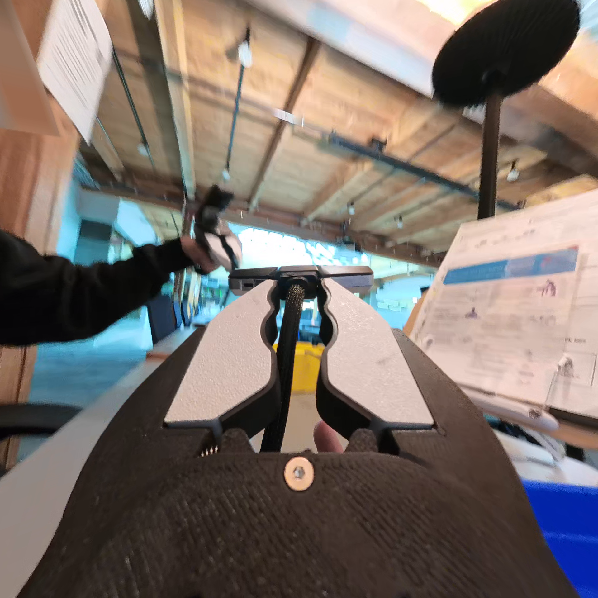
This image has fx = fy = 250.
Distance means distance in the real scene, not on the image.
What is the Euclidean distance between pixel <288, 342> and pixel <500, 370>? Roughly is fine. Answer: About 0.41 m
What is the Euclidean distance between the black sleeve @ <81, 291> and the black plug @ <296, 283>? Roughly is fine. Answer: About 0.49 m
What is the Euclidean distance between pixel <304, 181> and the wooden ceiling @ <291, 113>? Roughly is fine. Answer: About 1.75 m
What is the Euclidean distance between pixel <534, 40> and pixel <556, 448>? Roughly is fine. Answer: About 1.18 m
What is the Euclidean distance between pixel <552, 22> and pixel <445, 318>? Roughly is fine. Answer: About 1.02 m
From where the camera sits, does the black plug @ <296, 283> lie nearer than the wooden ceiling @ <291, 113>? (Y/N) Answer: Y
